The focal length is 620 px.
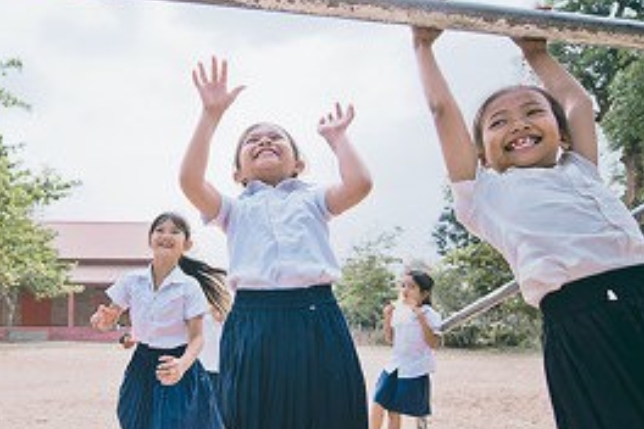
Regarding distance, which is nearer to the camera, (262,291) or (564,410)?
(564,410)

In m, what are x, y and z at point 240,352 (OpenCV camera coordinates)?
(-0.30, 0.49, 2.18)

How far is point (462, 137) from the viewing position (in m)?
2.21

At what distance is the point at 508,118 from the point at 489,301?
9.41ft

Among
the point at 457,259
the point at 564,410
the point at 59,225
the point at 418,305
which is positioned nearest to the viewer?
the point at 564,410

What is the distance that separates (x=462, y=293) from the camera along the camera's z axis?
93.7 ft

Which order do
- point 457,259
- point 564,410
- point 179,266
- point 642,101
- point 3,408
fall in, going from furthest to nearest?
point 457,259 → point 642,101 → point 3,408 → point 179,266 → point 564,410

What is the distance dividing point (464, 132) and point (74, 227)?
4196 cm

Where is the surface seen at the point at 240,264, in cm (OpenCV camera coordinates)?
(-31, 19, 229)

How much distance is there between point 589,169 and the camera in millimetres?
2181

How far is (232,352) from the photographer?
2.20m

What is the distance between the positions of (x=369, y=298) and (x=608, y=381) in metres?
33.3

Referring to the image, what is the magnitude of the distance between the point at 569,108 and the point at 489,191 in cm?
46

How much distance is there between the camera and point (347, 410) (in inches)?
83.6

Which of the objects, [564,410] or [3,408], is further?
[3,408]

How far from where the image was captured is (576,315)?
188 centimetres

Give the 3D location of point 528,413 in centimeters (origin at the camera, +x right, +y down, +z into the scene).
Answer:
(293, 298, 983)

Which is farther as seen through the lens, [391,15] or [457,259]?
[457,259]

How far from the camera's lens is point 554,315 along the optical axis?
1.93m

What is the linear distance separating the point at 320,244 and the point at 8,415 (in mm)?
7957

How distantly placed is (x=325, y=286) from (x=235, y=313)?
345 millimetres

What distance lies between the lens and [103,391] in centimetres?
1128

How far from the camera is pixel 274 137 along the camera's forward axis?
2603mm
